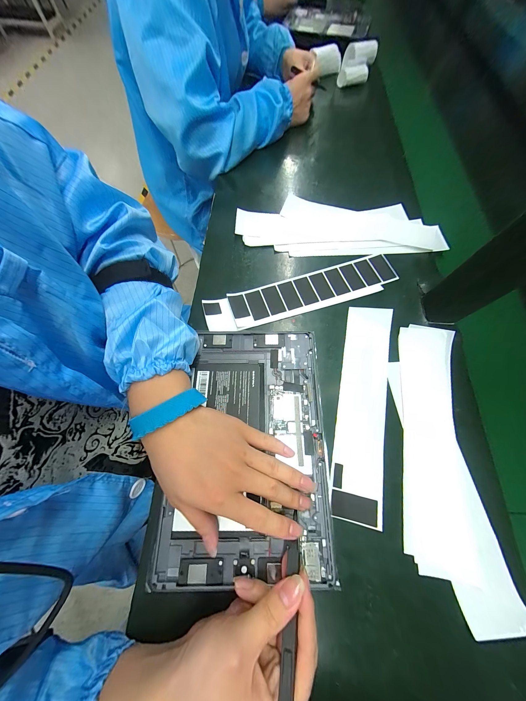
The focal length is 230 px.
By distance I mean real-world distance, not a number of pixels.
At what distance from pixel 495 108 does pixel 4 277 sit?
1.537m

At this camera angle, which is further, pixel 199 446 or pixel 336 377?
pixel 336 377

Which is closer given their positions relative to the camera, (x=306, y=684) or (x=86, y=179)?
(x=306, y=684)

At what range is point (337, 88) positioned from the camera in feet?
1.937

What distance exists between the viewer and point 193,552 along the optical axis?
216mm

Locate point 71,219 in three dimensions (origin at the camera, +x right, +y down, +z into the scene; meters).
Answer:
(-0.169, -0.116, 0.200)

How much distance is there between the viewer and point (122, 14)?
0.355 meters

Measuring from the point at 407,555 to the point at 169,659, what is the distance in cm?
22.8

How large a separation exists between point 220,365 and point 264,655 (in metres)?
0.247

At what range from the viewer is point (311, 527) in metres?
0.221

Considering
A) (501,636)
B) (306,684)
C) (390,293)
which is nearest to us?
(306,684)

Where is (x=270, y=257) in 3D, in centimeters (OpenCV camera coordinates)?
(1.3, -15.6, 38.2)

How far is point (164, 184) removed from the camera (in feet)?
1.978

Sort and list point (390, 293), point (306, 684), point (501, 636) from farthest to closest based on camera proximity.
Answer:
point (390, 293), point (501, 636), point (306, 684)

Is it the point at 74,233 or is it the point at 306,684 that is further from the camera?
the point at 74,233

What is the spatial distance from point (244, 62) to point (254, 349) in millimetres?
713

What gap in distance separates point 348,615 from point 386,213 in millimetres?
562

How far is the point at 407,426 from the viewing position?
28.1 centimetres

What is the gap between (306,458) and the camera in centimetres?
24.3

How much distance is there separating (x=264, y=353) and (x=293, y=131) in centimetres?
57.7

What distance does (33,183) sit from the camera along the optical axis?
0.574 feet

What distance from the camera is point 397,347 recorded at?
0.314 metres

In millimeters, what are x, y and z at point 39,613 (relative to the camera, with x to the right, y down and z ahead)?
(-150, 176, 152)
